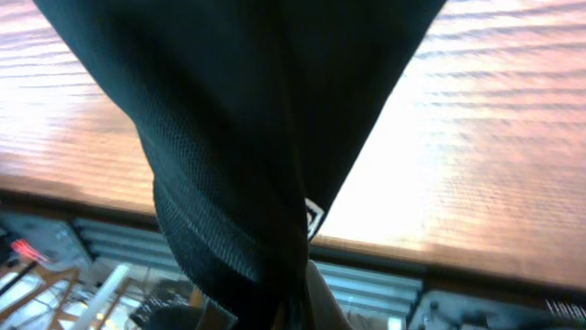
[request] How far do you reckon the point at (388, 258) is from the point at (562, 8) in cm? A rough figure will do.
[reply] 19
[request] So how much further back is the point at (380, 223) than the point at (516, 63), then in cm? A rough figure will do.
[reply] 8
[request] In this picture, how far from the camera is the point at (388, 258) in cm? A rough figure will do.
[reply] 25
[request] In terms of distance to the camera, which is greater: the point at (562, 8) or the point at (572, 243)?
[reply] point at (572, 243)
[request] Let me check the distance from the point at (380, 223) to the point at (516, 63). Give it in cm. A rough figure will do.
[reply] 13
[request] From the viewpoint of this shot, is the point at (480, 21) under 30 centimetres away?
[reply] yep
[request] i need the depth for the point at (34, 15)
Give it in cm. A rough figure will do.
[reply] 19
